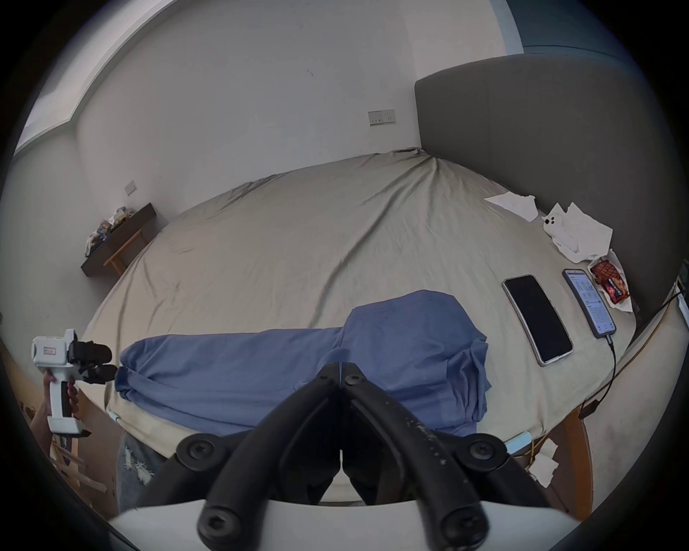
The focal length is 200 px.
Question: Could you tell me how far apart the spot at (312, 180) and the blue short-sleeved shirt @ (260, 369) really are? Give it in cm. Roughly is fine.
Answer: 90

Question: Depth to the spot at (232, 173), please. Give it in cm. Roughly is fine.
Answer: 121

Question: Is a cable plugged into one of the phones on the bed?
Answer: Yes, a cable is plugged into one of the phones.

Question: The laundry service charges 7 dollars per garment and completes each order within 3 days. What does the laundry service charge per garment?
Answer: The laundry service charges 7 dollars per garment.

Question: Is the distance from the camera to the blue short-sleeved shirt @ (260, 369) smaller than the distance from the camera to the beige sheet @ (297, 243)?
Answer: yes

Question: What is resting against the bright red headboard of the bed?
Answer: The headboard is grey, not bright red.

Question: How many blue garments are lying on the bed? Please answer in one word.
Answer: One

